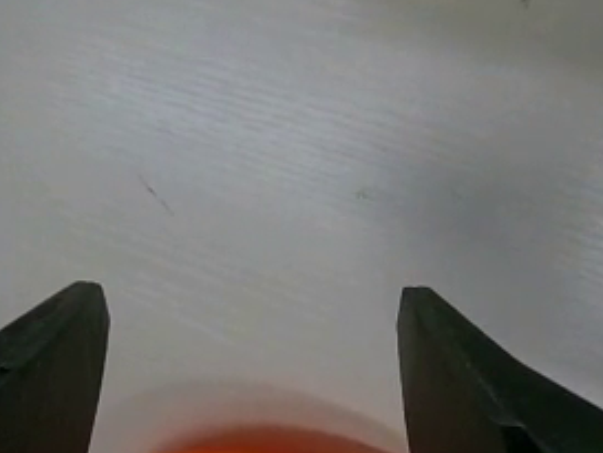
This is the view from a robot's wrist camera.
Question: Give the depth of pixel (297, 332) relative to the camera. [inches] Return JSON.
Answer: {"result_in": 9.1}

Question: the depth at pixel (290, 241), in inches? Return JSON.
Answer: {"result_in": 8.6}

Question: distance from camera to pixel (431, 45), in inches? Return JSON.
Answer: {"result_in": 7.2}

